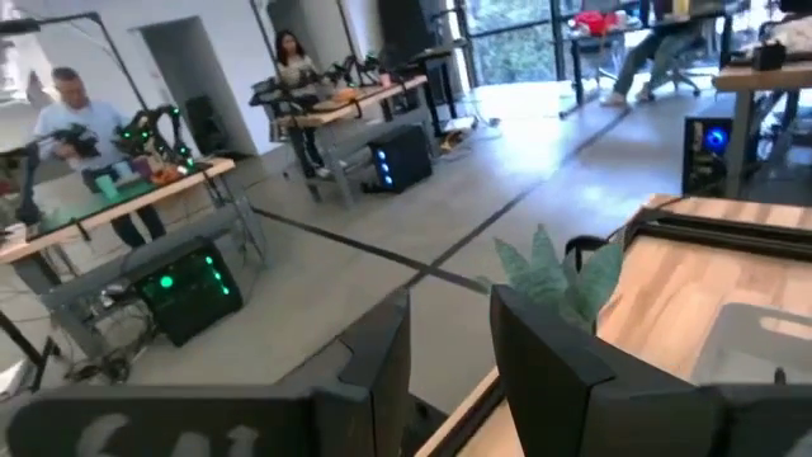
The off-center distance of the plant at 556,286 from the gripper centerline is 16 cm right.
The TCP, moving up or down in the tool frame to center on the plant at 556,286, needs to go 17 cm down.
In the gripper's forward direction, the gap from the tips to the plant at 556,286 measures 35 cm.
